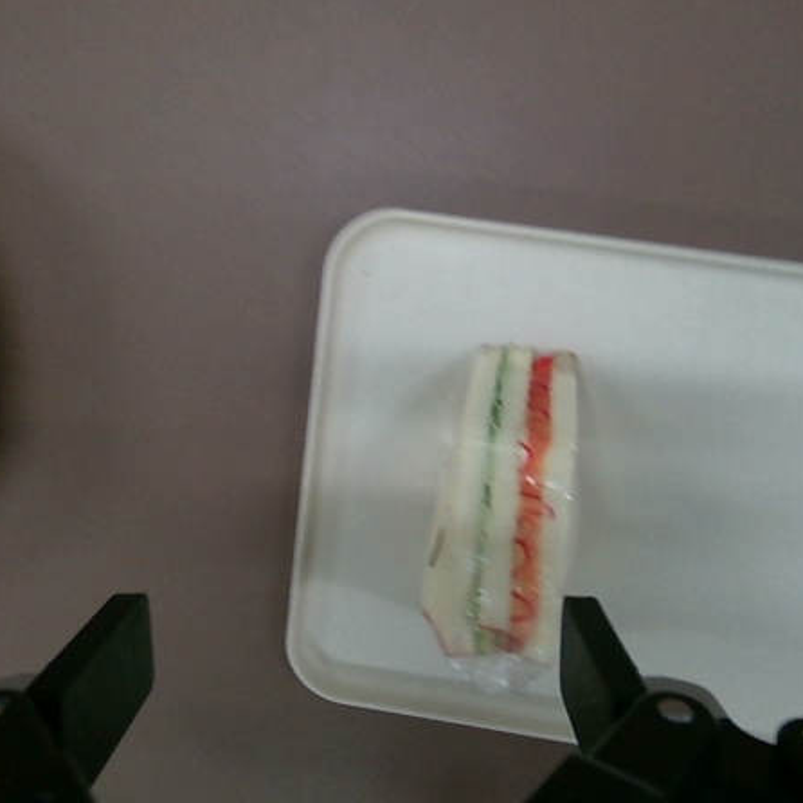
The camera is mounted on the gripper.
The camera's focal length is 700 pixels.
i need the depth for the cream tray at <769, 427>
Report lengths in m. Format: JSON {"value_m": 0.341}
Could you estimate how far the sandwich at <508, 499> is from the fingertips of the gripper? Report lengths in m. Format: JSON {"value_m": 0.144}
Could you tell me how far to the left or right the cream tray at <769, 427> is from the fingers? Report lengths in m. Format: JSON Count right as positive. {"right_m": 0.188}
